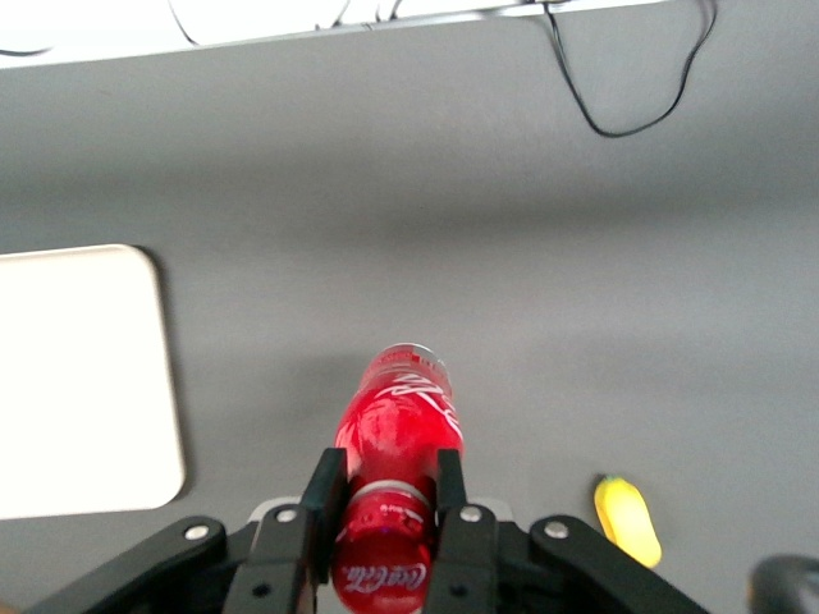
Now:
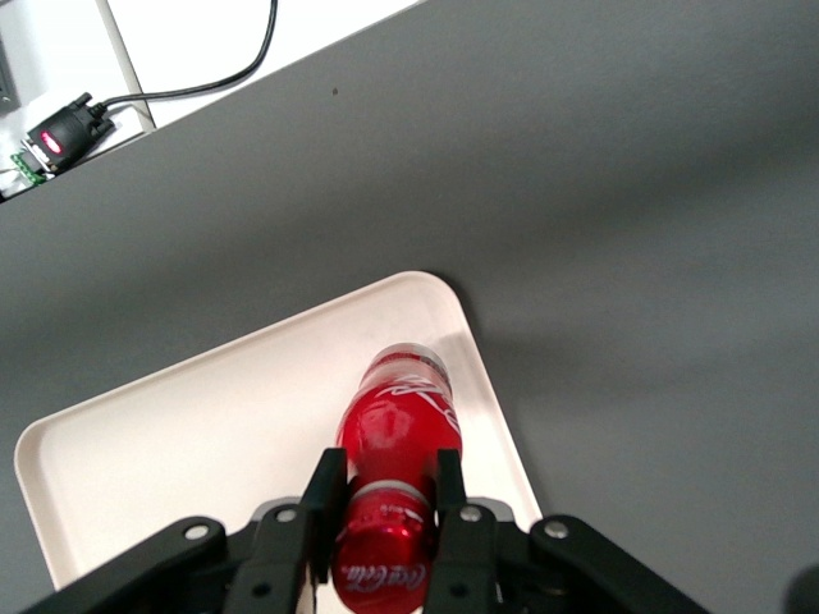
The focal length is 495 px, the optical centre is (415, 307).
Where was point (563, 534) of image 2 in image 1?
on the gripper
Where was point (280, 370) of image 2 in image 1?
[22, 292]
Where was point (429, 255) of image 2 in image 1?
[145, 242]
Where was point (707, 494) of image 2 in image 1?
[285, 448]
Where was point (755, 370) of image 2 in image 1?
[335, 379]
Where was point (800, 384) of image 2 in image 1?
hidden
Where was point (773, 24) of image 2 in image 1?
[407, 159]
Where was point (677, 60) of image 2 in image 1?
[342, 162]
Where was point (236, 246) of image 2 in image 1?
[7, 193]
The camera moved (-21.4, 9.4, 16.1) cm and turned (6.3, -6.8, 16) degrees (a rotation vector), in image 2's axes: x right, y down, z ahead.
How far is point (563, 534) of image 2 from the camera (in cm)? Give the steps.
Match in image 1: it moves with the camera, so can't triangulate
Depth by eye ≈ 9.9 cm
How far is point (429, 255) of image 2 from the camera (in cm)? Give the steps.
Match in image 1: (145, 242)
Lens distortion: small
With the camera's turn undone = (145, 242) rotated by (-6.3, 6.8, -16) degrees = (217, 363)
Disparity in x = 217 − 429 = -212 px
Pixels from centre = 217 − 415 = -198 px
Depth = (focal length × move right − pixels from centre × move ahead) / disparity = (495 × (-21.4) − (-198) × 16.1) / (-212) = (-10593 − (-3187.8)) / (-212) = -7405.2 / (-212) = 34.9 cm
